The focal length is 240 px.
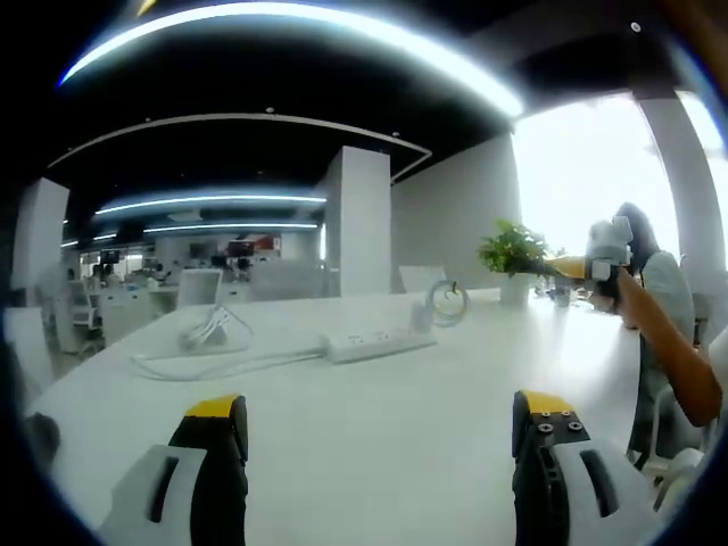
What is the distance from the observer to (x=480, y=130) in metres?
2.278

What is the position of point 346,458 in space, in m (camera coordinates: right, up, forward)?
(-0.020, -0.131, 0.146)

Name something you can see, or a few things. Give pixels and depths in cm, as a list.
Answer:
- long rectangular power strip (379, 341): 34.7 cm
- glossy white desk (375, 421): 19.8 cm

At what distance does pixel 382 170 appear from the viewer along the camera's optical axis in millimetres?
3274

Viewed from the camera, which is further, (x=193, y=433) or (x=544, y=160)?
(x=544, y=160)

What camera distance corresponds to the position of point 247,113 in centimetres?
211.7

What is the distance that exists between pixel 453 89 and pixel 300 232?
12.517 feet

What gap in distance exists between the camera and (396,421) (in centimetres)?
19.7

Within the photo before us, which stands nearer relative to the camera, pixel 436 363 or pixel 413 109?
pixel 436 363

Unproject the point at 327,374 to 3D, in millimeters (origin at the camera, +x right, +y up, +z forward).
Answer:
(-60, -116, 293)

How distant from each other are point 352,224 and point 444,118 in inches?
73.19

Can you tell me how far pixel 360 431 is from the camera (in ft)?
0.597

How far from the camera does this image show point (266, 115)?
7.311 ft

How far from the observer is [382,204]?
10.942 feet

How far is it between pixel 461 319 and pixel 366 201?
292.8 cm

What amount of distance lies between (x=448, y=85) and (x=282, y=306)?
8.486 ft

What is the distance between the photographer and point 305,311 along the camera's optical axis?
62.4cm

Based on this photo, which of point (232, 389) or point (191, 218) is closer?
point (232, 389)
